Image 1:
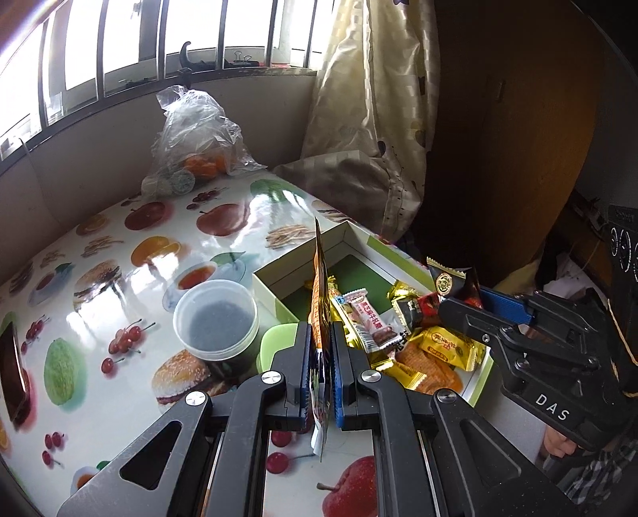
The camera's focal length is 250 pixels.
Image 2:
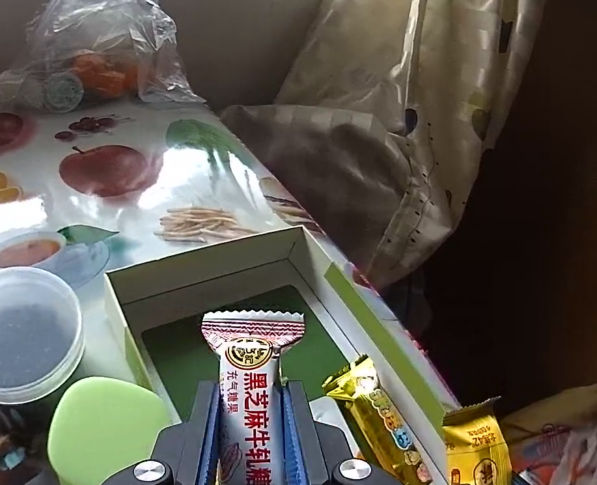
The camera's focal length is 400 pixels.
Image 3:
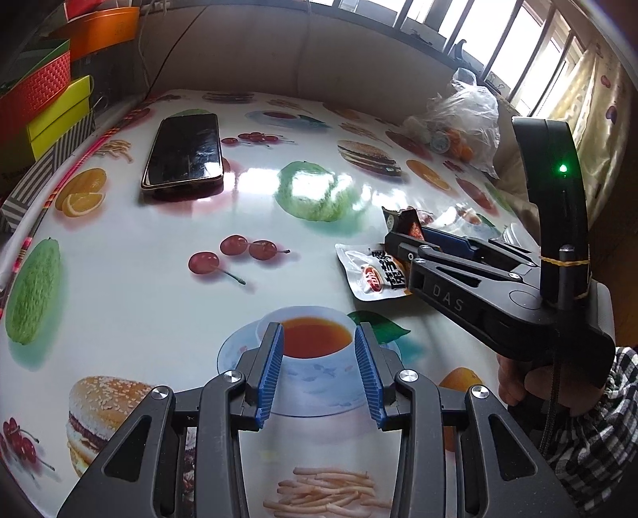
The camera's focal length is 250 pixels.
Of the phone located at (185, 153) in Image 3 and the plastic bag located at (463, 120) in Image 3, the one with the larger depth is the plastic bag.
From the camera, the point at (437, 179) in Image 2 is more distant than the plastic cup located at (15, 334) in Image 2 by 18.2 inches.
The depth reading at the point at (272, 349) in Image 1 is 6.2 inches.
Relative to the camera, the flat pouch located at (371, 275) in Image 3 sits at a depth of 6.8 inches.
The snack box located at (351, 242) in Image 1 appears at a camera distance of 12.8 inches.
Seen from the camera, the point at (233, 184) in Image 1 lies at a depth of 16.8 inches.
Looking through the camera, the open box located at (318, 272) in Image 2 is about 11.4 inches away.
